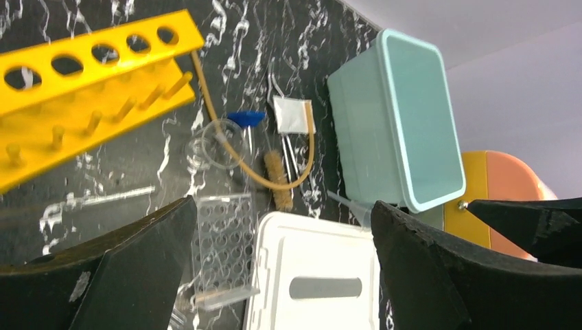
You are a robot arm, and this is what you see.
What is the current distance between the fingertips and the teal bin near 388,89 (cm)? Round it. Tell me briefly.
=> Roughly 36 centimetres.
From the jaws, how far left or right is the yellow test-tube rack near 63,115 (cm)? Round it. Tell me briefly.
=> For the yellow test-tube rack near 63,115: 22 centimetres left.
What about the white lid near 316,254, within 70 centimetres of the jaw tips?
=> yep
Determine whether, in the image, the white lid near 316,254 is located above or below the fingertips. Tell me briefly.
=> The white lid near 316,254 appears below the fingertips in the image.
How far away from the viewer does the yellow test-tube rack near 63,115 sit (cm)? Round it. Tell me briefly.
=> It's 29 centimetres away.
